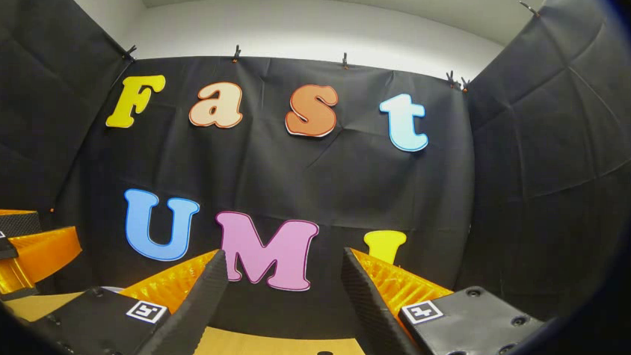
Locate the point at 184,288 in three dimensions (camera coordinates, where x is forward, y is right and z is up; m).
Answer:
(0.088, -0.058, -0.062)

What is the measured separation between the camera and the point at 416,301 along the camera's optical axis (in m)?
0.09

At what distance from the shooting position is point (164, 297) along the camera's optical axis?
0.08 metres

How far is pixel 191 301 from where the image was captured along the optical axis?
79mm

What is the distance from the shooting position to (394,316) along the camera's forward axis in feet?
0.25

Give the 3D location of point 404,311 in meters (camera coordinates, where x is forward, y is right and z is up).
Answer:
(0.075, 0.036, -0.060)

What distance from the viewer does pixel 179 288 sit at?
8.7 cm

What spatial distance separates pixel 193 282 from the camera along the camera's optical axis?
0.315ft

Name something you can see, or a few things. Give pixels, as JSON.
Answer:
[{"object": "plain white wall", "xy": [313, 26]}]

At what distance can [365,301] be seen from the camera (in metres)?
0.10

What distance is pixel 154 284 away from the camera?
0.09m
